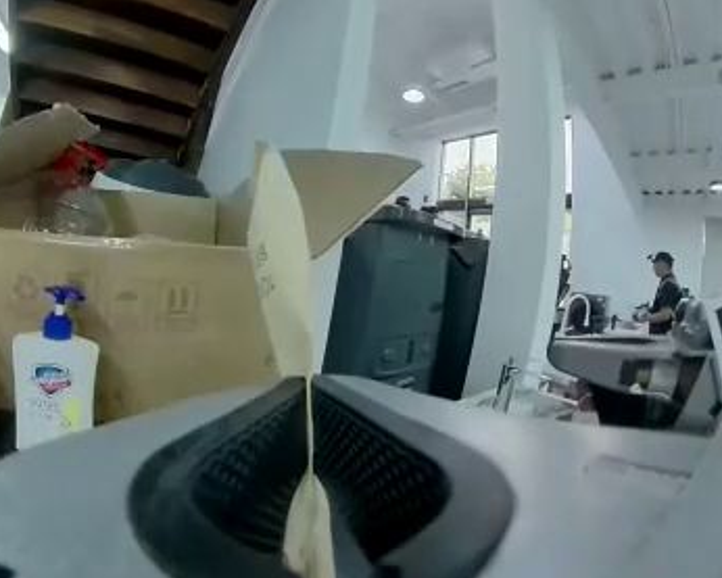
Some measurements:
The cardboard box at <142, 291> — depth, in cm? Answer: 31.2 cm
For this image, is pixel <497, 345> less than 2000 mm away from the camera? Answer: yes
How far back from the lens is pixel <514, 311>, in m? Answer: 1.207 m
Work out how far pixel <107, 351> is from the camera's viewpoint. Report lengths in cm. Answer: 31.0 cm
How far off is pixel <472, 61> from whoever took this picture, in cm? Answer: 413.3 cm
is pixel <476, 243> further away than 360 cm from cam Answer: no
